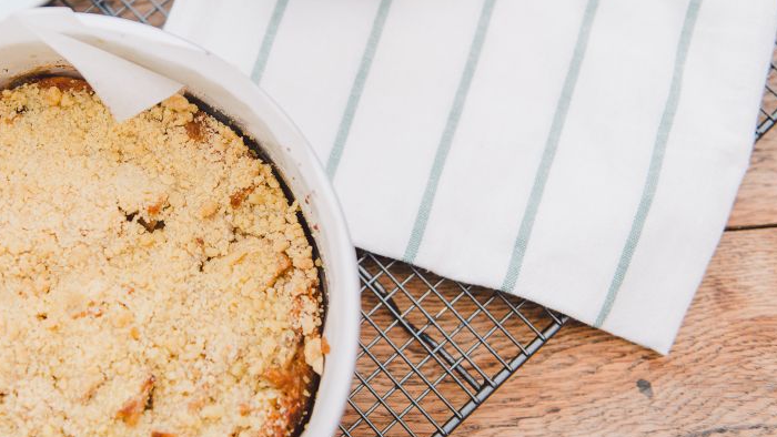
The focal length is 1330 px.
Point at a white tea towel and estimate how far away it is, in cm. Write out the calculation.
Position in the image: (521, 101)
Edge pixels: (171, 12), (749, 152)
Size in the image = sqrt((749 - 171)^2 + (152 - 12)^2) = 595 px
Actual size ≈ 23.0 cm
Distance = focal length * actual size / size in the image = 1330 * 23.0 / 595 = 51.4 cm
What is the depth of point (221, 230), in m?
0.462
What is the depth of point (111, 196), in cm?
45.9
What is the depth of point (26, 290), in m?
0.453
